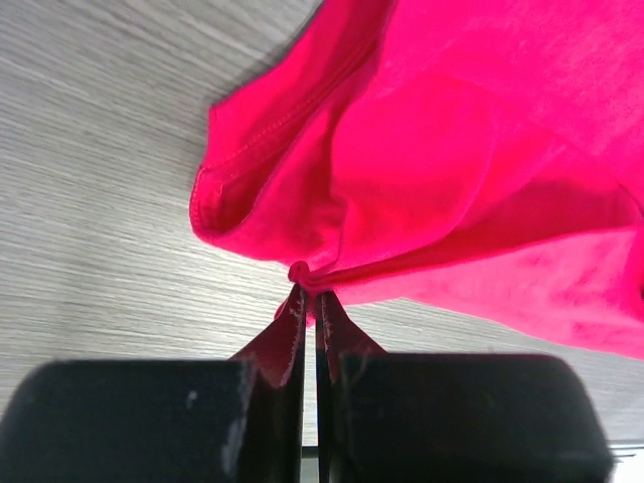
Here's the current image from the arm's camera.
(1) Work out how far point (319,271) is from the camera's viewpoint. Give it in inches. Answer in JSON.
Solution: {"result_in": 6.1}
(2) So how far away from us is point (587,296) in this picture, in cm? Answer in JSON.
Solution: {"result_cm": 24.9}
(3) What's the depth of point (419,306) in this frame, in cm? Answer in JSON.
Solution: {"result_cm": 25.1}
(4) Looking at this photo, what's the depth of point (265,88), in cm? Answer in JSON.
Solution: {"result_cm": 13.6}
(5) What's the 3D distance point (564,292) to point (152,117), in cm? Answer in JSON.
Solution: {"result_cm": 24.6}
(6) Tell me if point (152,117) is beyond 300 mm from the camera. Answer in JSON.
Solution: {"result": false}
